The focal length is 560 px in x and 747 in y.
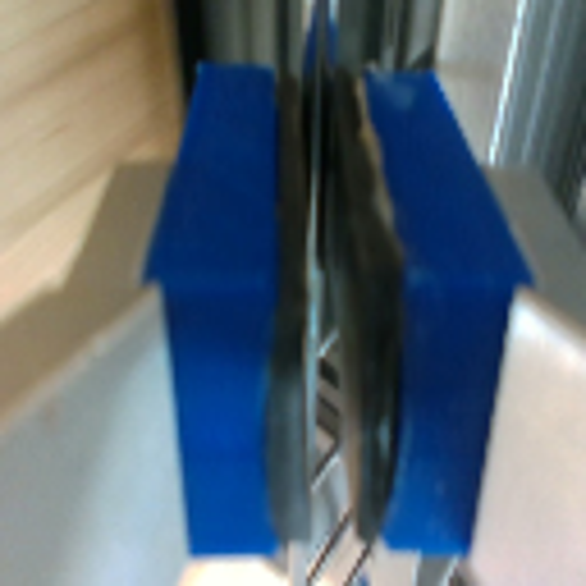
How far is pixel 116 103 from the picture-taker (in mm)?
173

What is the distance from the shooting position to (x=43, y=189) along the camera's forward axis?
16.5 cm

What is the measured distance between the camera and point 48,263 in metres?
0.169

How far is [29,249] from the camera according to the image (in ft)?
0.542

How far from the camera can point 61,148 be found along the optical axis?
16.7 cm
